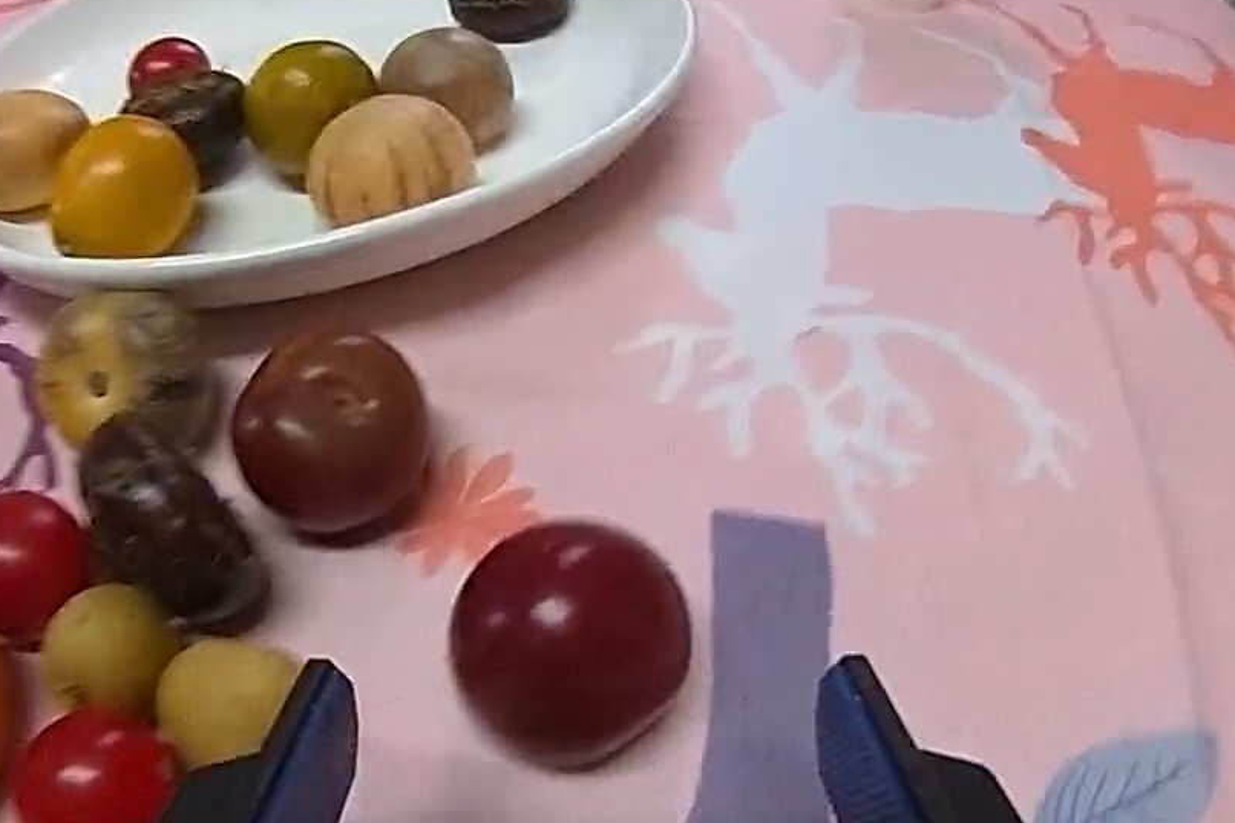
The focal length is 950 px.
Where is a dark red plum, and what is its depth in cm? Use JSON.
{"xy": [572, 641], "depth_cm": 13.8}
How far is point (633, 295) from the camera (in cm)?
23.5
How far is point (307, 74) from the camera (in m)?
0.232
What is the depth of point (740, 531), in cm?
18.7
